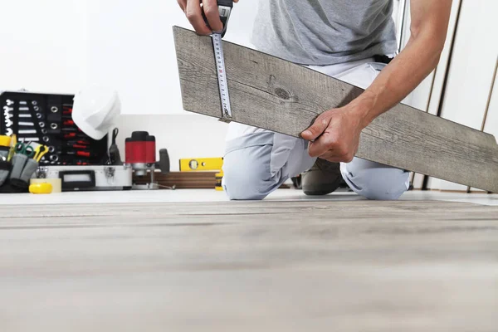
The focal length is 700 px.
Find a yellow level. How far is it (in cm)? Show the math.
Position in the image: (201, 164)
Endpoints: (180, 165), (222, 163)
Size in pixels = √((222 − 180)² + (165 − 163)²) = 42 px
True size ≈ 16.8 cm
Distance from the camera = focal length × true size / size in pixels = 700 × 16.8 / 42 = 280.0 cm
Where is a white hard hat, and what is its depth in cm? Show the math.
Position in the image: (96, 110)
Endpoints: (90, 136), (102, 86)
Size in pixels = √((102 − 90)² + (136 − 86)²) = 51 px
True size ≈ 19.4 cm
Distance from the camera = focal length × true size / size in pixels = 700 × 19.4 / 51 = 266.3 cm
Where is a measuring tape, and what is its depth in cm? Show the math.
Position in the image: (222, 77)
Endpoints: (216, 33), (227, 121)
Size in pixels = √((227 − 216)² + (121 − 33)²) = 89 px
True size ≈ 20.7 cm
Distance from the camera = focal length × true size / size in pixels = 700 × 20.7 / 89 = 162.8 cm
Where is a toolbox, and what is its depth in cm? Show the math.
Position in the image: (90, 177)
Endpoints: (36, 174), (131, 179)
Size in pixels = √((131 − 36)² + (179 − 174)²) = 95 px
True size ≈ 34.9 cm
Distance from the camera = focal length × true size / size in pixels = 700 × 34.9 / 95 = 257.2 cm
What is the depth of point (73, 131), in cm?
271.6
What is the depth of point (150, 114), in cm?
299.0
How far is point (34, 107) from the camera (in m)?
2.677
